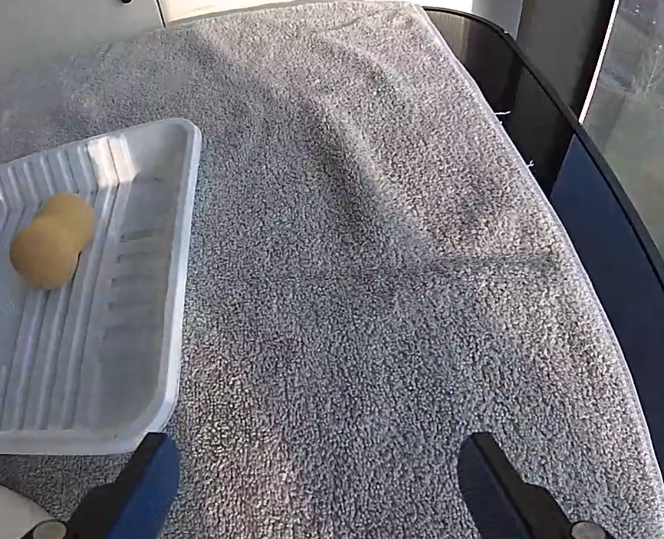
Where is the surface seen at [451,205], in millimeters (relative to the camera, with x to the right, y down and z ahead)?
(65, -35, 250)

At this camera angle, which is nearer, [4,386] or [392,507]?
[392,507]

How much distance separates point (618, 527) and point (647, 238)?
0.567 ft

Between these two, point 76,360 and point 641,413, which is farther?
point 76,360

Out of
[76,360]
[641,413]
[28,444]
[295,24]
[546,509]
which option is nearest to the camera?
[546,509]

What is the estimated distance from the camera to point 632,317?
20.9cm

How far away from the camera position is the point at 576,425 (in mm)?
172

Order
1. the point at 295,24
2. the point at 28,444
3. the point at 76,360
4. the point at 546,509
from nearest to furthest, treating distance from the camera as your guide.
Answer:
the point at 546,509, the point at 28,444, the point at 76,360, the point at 295,24

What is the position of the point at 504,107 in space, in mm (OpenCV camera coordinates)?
(128, -123, 321)

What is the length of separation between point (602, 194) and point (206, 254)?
242mm

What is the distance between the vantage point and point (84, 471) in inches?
6.64

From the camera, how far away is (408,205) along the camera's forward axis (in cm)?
25.0

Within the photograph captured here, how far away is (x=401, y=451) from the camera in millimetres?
172

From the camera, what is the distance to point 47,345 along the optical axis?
0.206m

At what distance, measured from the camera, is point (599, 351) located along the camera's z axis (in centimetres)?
19.2

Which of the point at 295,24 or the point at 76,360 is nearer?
the point at 76,360

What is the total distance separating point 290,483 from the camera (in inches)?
6.55

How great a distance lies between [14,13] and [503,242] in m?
0.606

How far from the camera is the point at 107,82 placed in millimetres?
367

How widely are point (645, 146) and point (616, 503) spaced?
2.022 feet

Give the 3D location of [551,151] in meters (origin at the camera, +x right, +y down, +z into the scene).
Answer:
(0.149, -0.083, 0.289)

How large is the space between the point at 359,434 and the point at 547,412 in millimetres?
81

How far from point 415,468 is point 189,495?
3.54 inches
